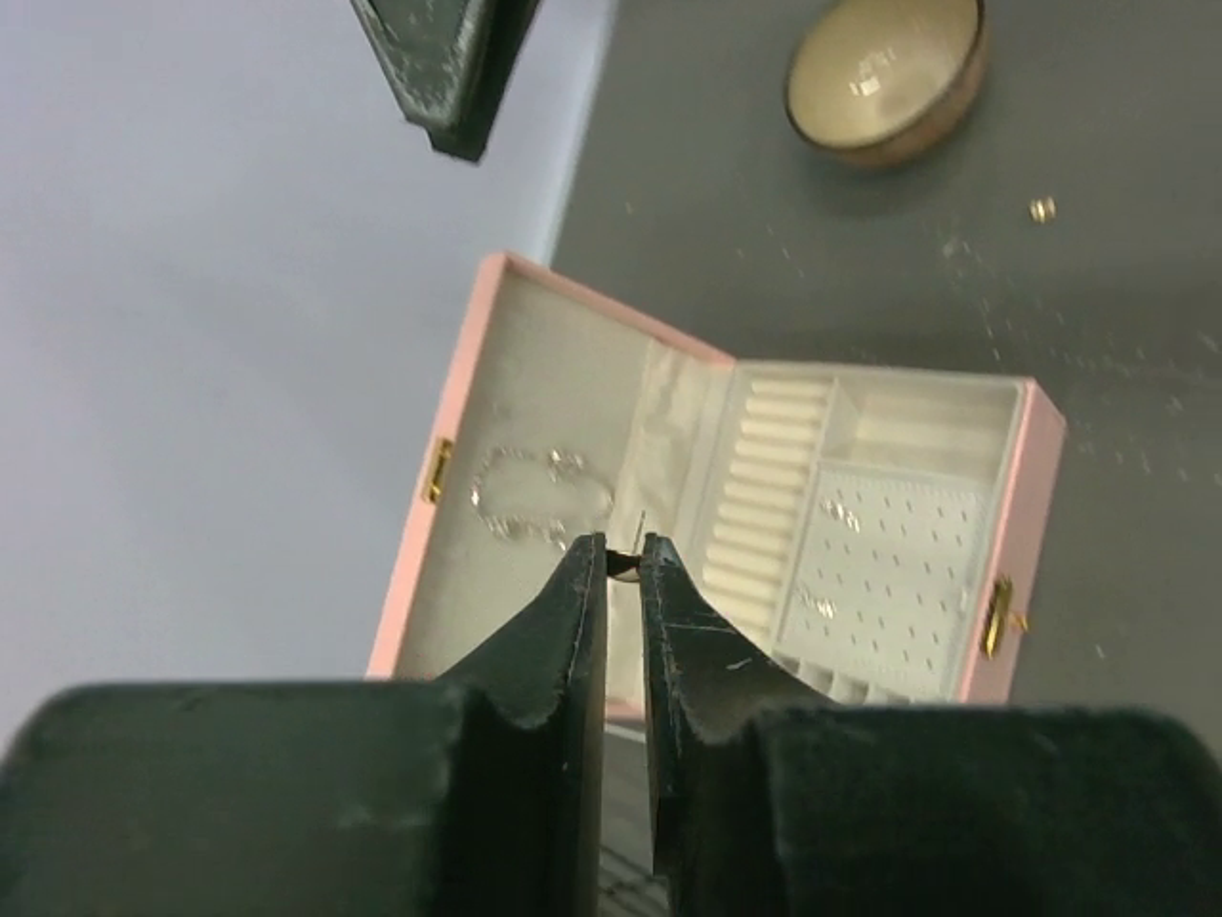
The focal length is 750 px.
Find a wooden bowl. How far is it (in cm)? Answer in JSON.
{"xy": [888, 71], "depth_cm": 51.5}
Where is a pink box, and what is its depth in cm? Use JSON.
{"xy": [854, 511], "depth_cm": 40.3}
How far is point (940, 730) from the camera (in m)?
0.033
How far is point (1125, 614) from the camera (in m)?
0.375
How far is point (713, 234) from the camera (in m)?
0.616
